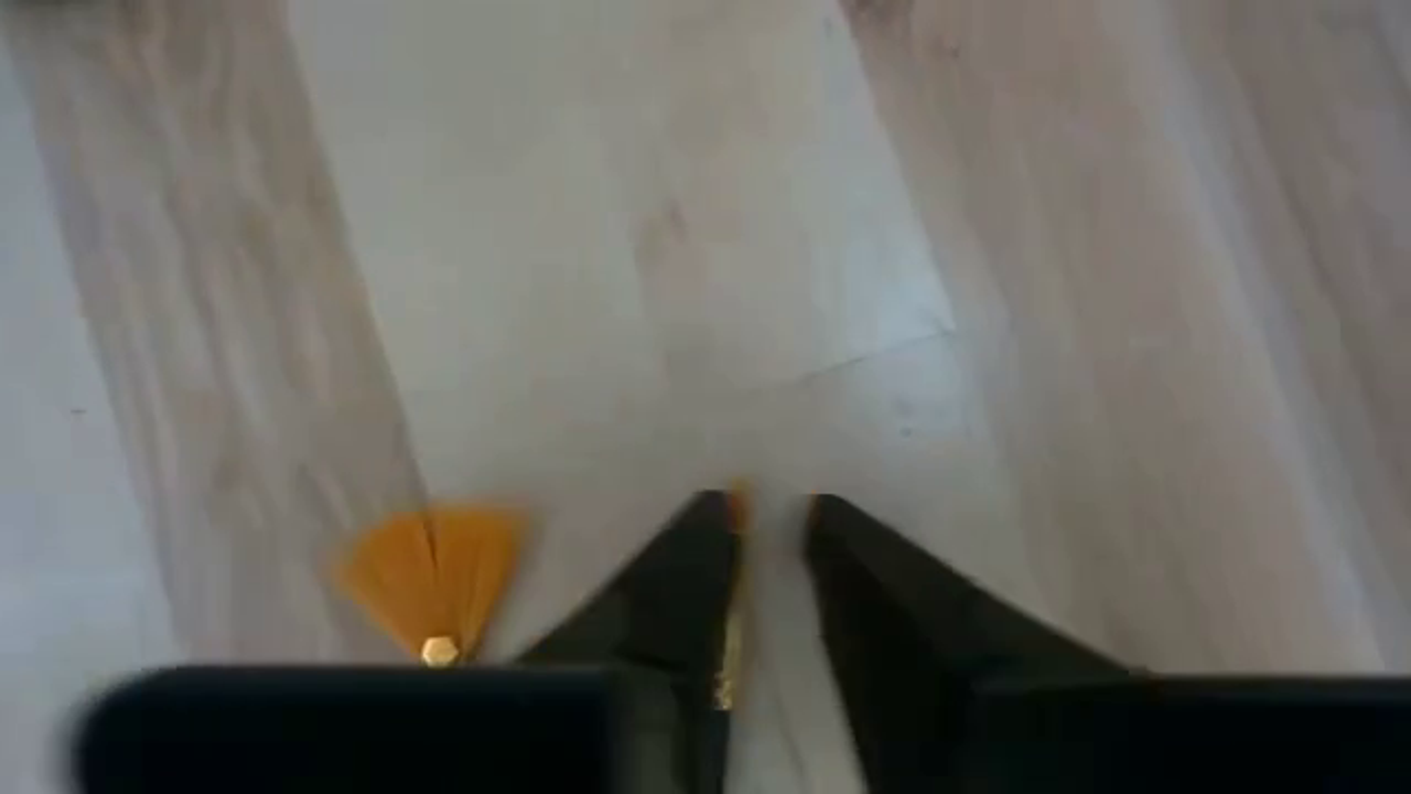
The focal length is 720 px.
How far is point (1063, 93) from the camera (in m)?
0.089
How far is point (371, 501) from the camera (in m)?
0.089
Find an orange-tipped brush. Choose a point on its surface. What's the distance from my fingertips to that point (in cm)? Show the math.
Where the fingertips would meet: at (776, 522), depth ≈ 10.9 cm
Orange-tipped brush: at (424, 572), depth ≈ 9.0 cm
Forward = object depth − fingertip depth = 9.0 − 10.9 = -1.9 cm
Right of the fingertips ≈ -4.6 cm
Down from the fingertips ≈ 0.3 cm
Distance = √(forward² + right² + down²) = √((-1.9)² + (-4.6)² + 0.3²) = 5.0 cm
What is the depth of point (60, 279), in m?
0.091
